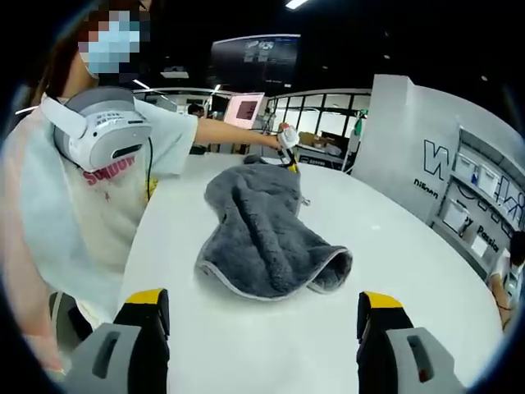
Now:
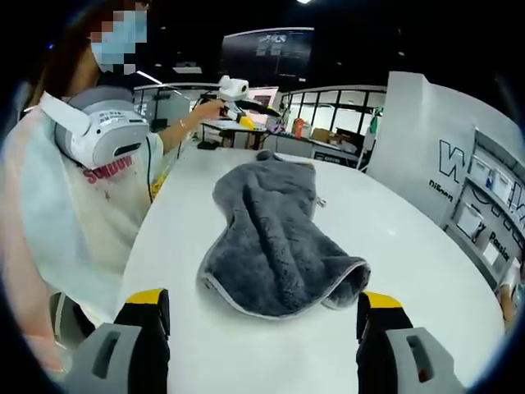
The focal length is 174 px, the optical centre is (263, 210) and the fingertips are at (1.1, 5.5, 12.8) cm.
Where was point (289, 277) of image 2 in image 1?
[277, 263]
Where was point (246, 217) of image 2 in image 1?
[237, 215]
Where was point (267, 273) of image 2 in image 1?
[258, 262]
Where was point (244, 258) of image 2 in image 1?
[237, 249]
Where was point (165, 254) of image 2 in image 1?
[164, 250]
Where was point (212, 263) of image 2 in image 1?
[208, 255]
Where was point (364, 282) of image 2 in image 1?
[347, 268]
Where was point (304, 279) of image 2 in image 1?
[292, 266]
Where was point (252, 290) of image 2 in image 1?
[246, 277]
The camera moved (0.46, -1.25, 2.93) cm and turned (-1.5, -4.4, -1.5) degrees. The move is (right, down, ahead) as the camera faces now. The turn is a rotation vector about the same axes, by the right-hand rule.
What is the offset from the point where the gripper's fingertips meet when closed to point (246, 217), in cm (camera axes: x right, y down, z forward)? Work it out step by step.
In image 1: (237, 215)
Lens distortion: small
Corrected for the turn = (237, 215) rotated by (1.5, 4.4, 1.5) degrees = (250, 210)
Parallax in y = 210 - 217 = -7 px, too small to triangulate
Estimated depth: about 27.8 cm
Right of the camera = (x - centre x) * depth / focal length = (246 - 263) * 27.8 / 174 = -2.7 cm
Down from the camera = (y - centre y) * depth / focal length = (217 - 210) * 27.8 / 174 = 1.1 cm
From the fingertips = (right, down, depth) - fingertips = (-2.7, 1.1, 27.8) - (1.1, 5.5, 12.8) = (-3.8, -4.4, 15.0) cm
Is that point where the fingertips would close? no
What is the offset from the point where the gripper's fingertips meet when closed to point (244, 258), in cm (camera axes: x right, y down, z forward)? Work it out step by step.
In image 1: (237, 249)
Lens distortion: small
Corrected for the turn = (237, 249) rotated by (1.5, 4.4, 1.5) degrees = (250, 243)
Parallax in y = 243 - 258 = -15 px
Pixels from centre = 243 - 210 = 33 px
Depth = (focal length * move down - pixels from centre * move ahead) / parallax = (174 * (-1.25) - 33 * 2.93) / (-15) = (-217.5 - 96.69) / (-15) = -314.19 / (-15) = 20.9 cm
Right of the camera: about -2.4 cm
Down from the camera: about 6.0 cm
From the fingertips = (right, down, depth) - fingertips = (-2.4, 6.0, 20.9) - (1.1, 5.5, 12.8) = (-3.5, 0.5, 8.1) cm
Is that point where the fingertips would close? no
